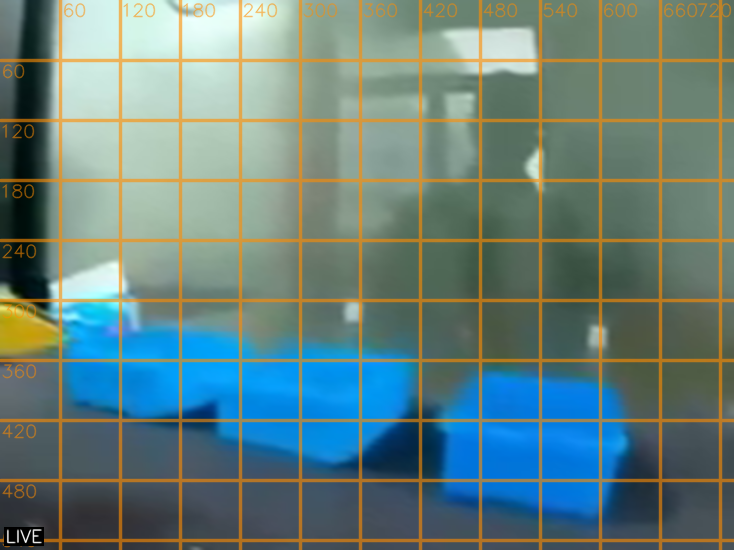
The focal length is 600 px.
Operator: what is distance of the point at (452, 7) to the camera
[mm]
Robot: 653 millimetres.
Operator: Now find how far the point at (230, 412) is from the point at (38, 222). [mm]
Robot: 683 millimetres.
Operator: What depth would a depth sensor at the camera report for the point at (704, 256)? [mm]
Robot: 572 millimetres.
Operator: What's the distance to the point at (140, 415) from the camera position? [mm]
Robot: 468 millimetres.
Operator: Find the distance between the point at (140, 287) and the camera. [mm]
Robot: 835 millimetres.
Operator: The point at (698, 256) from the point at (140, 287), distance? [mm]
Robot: 741 millimetres.
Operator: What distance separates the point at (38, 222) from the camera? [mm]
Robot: 904 millimetres.
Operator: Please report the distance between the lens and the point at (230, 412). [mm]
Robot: 431 millimetres.
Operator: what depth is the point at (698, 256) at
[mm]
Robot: 574 millimetres.
